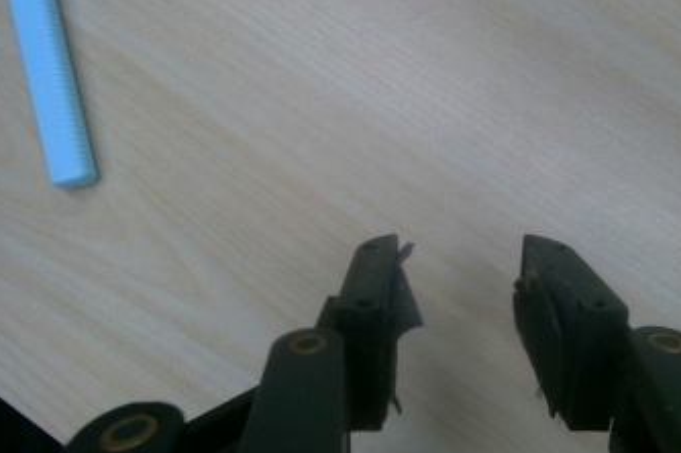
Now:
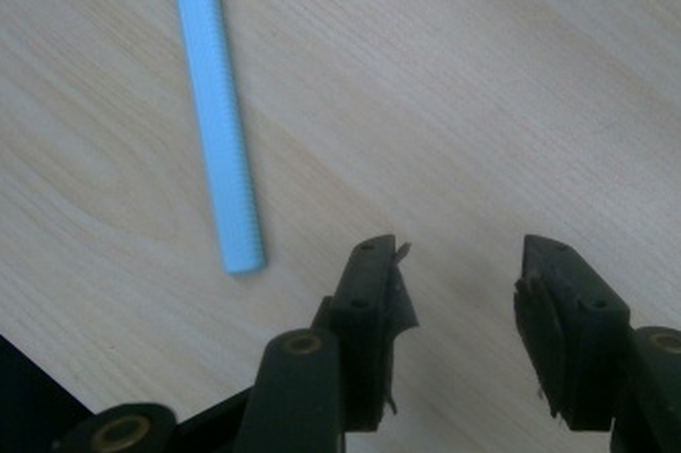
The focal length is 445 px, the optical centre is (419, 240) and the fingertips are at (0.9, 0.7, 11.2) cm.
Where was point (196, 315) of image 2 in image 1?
[36, 235]
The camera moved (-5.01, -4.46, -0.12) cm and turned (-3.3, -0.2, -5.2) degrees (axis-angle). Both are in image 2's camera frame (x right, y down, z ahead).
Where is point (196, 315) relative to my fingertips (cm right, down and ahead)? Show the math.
Same point in image 1: (36, 235)
Lens distortion: small
Without the rotation = (36, 235) rotated by (3.3, 0.2, 5.2) degrees = (40, 175)
Disparity in x = 40 - 196 = -156 px
Pixels from centre = 40 - 419 = -379 px
Depth = (focal length × move right - pixels from centre × move ahead) / disparity = (445 × (-5.01) - (-379) × (-0.12)) / (-156) = (-2229.45 - 45.48) / (-156) = -2274.93 / (-156) = 14.6 cm
Right of the camera = (x - centre x) × depth / focal length = (196 - 419) × 14.6 / 445 = -7.3 cm
Down from the camera = (y - centre y) × depth / focal length = (315 - 240) × 14.6 / 445 = 2.5 cm
Offset = (right, down, depth) - fingertips = (-7.3, 2.5, 14.6) - (0.9, 0.7, 11.2) = (-8.2, 1.8, 3.4) cm
Would the fingertips close on that exact spot? no
